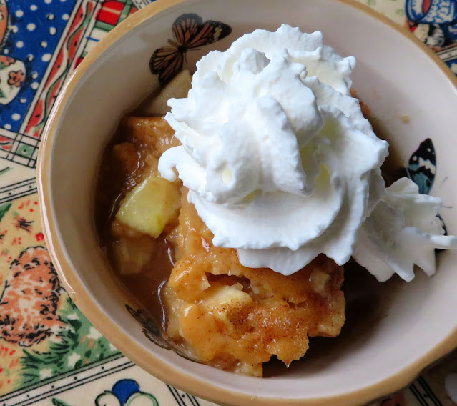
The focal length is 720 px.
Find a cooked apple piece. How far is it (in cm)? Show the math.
Position in the image: (150, 206)
Edges: (124, 224), (178, 186)
Size in the image = sqrt((178 - 124)^2 + (224 - 186)^2) = 66 px
Real size: about 2.1 cm
Distance from the camera = focal length * real size / size in the image = 720 * 2.1 / 66 = 22.9 cm
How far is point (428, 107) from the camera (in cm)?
23.9
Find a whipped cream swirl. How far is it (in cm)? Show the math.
Position in the image: (277, 149)
Edges: (244, 36), (307, 263)
Size in the image = sqrt((307 - 244)^2 + (263 - 36)^2) = 236 px
Real size: about 6.7 cm
Distance from the camera = focal length * real size / size in the image = 720 * 6.7 / 236 = 20.4 cm
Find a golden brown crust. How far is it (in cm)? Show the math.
Position in the image: (247, 302)
Edges: (169, 279), (340, 329)
Size in the image = sqrt((340 - 169)^2 + (329 - 279)^2) = 178 px
Real size: about 5.4 cm
Distance from the camera = focal length * real size / size in the image = 720 * 5.4 / 178 = 21.8 cm
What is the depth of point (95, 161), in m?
0.24
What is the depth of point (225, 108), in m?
0.20
